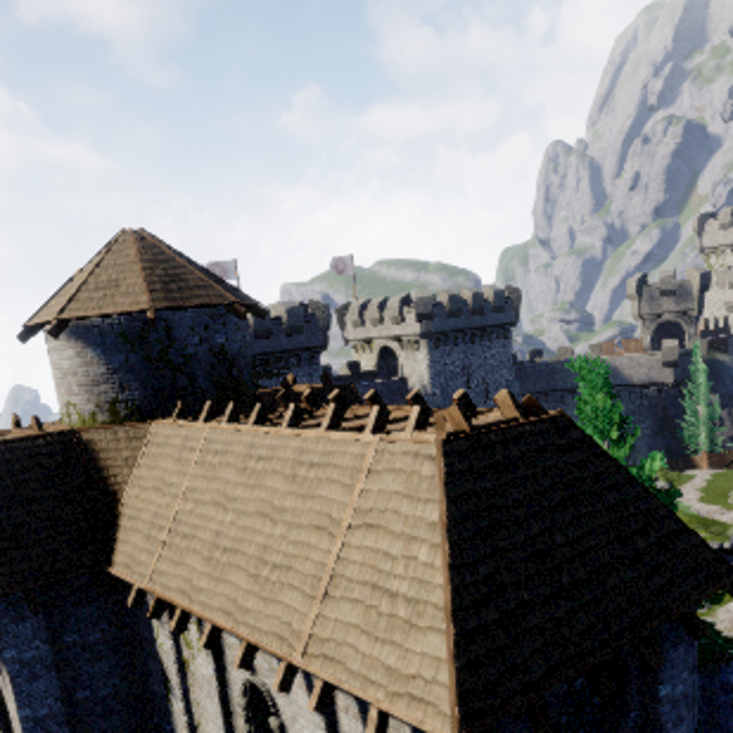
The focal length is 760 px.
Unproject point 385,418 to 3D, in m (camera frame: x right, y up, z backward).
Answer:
(0.33, -0.98, -12.98)

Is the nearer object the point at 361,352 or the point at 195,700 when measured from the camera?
the point at 195,700

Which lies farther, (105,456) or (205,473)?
(105,456)

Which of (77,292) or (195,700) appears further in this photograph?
(77,292)

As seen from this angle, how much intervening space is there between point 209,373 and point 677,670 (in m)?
13.6

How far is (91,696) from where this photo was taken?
58.8 ft

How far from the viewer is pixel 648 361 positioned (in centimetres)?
6700

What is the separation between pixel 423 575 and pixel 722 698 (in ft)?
28.7

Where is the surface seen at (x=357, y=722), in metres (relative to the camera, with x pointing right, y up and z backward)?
(-0.15, -5.58, -11.06)

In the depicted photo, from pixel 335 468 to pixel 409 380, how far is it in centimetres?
4936

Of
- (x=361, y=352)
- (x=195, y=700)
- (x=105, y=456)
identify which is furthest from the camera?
(x=361, y=352)

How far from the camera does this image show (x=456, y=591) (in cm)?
977

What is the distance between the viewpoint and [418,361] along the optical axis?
60.9 meters

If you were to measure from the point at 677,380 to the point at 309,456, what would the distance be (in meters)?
60.0

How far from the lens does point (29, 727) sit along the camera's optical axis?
16.8 meters

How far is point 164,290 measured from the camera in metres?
20.3

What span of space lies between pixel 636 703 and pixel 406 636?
4842 millimetres

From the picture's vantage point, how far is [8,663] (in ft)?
54.7

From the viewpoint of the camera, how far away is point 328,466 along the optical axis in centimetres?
1301

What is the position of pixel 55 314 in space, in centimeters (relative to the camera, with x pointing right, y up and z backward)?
(-772, 110, -1966)

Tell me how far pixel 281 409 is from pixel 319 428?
395 cm

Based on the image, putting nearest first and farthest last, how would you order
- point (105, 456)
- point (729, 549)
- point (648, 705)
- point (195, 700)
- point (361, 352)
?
point (648, 705) → point (195, 700) → point (105, 456) → point (729, 549) → point (361, 352)

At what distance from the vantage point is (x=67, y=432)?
19.5m
